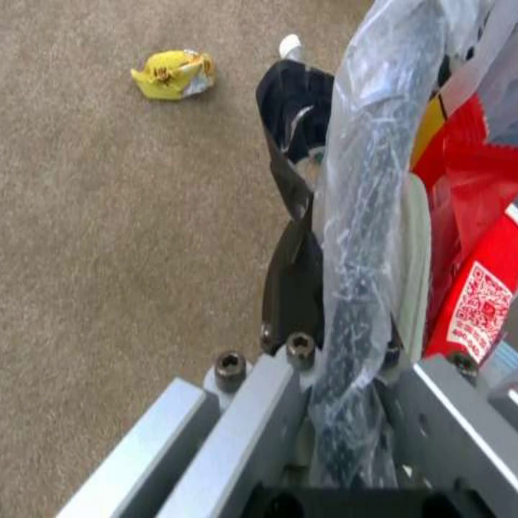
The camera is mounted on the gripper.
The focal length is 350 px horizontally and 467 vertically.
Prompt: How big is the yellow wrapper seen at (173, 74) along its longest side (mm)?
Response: 94 mm

